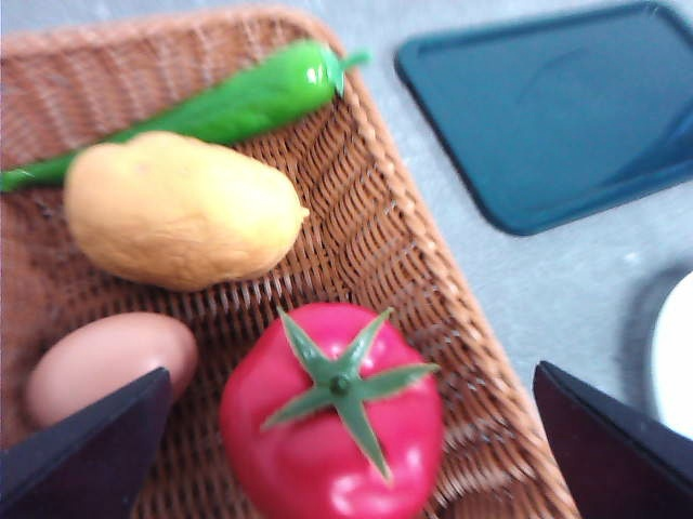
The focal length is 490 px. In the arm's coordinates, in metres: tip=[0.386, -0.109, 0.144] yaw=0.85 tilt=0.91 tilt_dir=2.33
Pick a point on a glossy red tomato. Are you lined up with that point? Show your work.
Glossy red tomato: at (332, 423)
Spot straight below the gripper: (346, 411)
Error right in the image ≈ -0.004 m
Error up in the image ≈ -0.003 m
Image right, in the arm's axes = (cos(yaw), sin(yaw)) = (cos(0.85), sin(0.85)) = (0.660, 0.751)
Image up, in the arm's axes = (-sin(yaw), cos(yaw)) = (-0.751, 0.660)
Move = error right * image right + error up * image up = -0.004 * (0.660, 0.751) + (-0.003) * (-0.751, 0.660) = (0.000, -0.005) m
New position = tip + move = (0.386, -0.109) + (0.000, -0.005) = (0.386, -0.114) m
Length of the move = sqrt(0.000^2 + (-0.005)^2) = 0.005 m
Lined up (within 0.02 m)? 0.005 < 0.02, so yes
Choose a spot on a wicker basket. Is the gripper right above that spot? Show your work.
Wicker basket: at (390, 237)
Spot straight below the gripper: (346, 411)
Error right in the image ≈ 0.023 m
Error up in the image ≈ 0.085 m
Image right, in the arm's axes = (cos(yaw), sin(yaw)) = (cos(0.85), sin(0.85)) = (0.660, 0.751)
Image up, in the arm's axes = (-sin(yaw), cos(yaw)) = (-0.751, 0.660)
Move = error right * image right + error up * image up = 0.023 * (0.660, 0.751) + 0.085 * (-0.751, 0.660) = (-0.049, 0.073) m
New position = tip + move = (0.386, -0.109) + (-0.049, 0.073) = (0.337, -0.036) m
Length of the move = sqrt((-0.049)^2 + 0.073^2) = 0.088 m
Lined up (within 0.02 m)? 0.088 >= 0.02, so no
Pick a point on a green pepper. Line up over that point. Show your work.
Green pepper: at (218, 109)
Spot straight below the gripper: (346, 411)
Error right in the image ≈ -0.061 m
Error up in the image ≈ 0.148 m
Image right, in the arm's axes = (cos(yaw), sin(yaw)) = (cos(0.85), sin(0.85)) = (0.660, 0.751)
Image up, in the arm's axes = (-sin(yaw), cos(yaw)) = (-0.751, 0.660)
Move = error right * image right + error up * image up = -0.061 * (0.660, 0.751) + 0.148 * (-0.751, 0.660) = (-0.151, 0.052) m
New position = tip + move = (0.386, -0.109) + (-0.151, 0.052) = (0.235, -0.057) m
Length of the move = sqrt((-0.151)^2 + 0.052^2) = 0.160 m
Lined up before the move (within 0.02 m)? 0.160 >= 0.02, so no
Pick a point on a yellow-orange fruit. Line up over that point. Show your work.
Yellow-orange fruit: at (178, 211)
Spot straight below the gripper: (346, 411)
Error right in the image ≈ -0.065 m
Error up in the image ≈ 0.077 m
Image right, in the arm's axes = (cos(yaw), sin(yaw)) = (cos(0.85), sin(0.85)) = (0.660, 0.751)
Image up, in the arm's axes = (-sin(yaw), cos(yaw)) = (-0.751, 0.660)
Move = error right * image right + error up * image up = -0.065 * (0.660, 0.751) + 0.077 * (-0.751, 0.660) = (-0.101, 0.002) m
New position = tip + move = (0.386, -0.109) + (-0.101, 0.002) = (0.285, -0.107) m
Length of the move = sqrt((-0.101)^2 + 0.002^2) = 0.101 m
Lined up before the move (within 0.02 m)? 0.101 >= 0.02, so no
